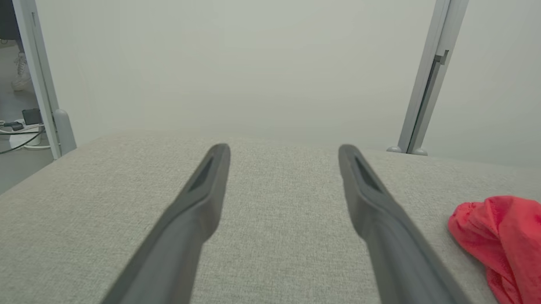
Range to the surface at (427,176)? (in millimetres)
The depth of the surface at (427,176) is 384 millimeters.

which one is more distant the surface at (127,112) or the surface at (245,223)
Seen from the camera, of the surface at (127,112) and the surface at (245,223) the further one is the surface at (127,112).

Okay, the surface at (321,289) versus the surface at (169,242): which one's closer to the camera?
In the comparison between the surface at (321,289) and the surface at (169,242), the closer to the camera is the surface at (169,242).

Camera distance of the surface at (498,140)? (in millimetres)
From the viewpoint of this photo, the surface at (498,140) is 694 millimeters away.

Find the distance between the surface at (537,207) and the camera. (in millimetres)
Along the camera's viewing axis, the surface at (537,207) is 207 millimeters out.

